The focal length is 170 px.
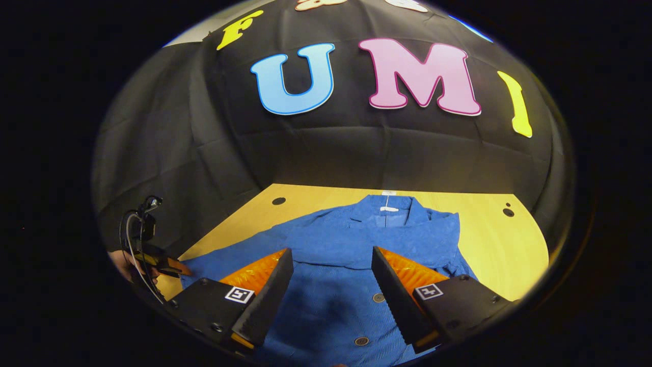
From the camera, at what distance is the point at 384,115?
432 mm

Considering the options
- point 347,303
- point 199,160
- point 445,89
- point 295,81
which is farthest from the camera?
point 199,160

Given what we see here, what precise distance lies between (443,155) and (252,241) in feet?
2.127

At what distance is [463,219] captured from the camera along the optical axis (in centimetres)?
34.5

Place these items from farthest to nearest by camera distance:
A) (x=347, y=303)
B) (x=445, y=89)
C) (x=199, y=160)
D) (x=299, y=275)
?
(x=199, y=160) > (x=445, y=89) > (x=299, y=275) > (x=347, y=303)

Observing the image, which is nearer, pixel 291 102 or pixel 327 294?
pixel 327 294

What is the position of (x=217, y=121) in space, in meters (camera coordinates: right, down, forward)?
(-0.537, -0.367, 0.596)

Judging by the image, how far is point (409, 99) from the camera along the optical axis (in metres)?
0.369

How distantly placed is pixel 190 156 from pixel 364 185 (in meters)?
0.817

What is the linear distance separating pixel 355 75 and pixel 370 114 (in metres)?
0.154

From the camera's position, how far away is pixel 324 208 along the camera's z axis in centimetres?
53.7

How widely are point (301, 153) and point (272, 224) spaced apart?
1.049 feet

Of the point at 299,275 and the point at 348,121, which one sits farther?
the point at 348,121

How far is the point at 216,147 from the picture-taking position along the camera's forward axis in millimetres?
638

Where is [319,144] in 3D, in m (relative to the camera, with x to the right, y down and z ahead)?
(-0.031, -0.177, 0.568)

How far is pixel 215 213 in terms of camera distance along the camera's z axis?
2.462ft

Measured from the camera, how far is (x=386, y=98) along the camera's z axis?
0.396 m

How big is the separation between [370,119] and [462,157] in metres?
0.348

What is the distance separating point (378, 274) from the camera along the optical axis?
11.6 centimetres

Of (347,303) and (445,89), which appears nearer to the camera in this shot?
(347,303)

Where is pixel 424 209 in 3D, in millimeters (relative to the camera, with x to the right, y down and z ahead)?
(280, 70, 415)

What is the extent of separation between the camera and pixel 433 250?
26.2cm

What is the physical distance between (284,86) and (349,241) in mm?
583
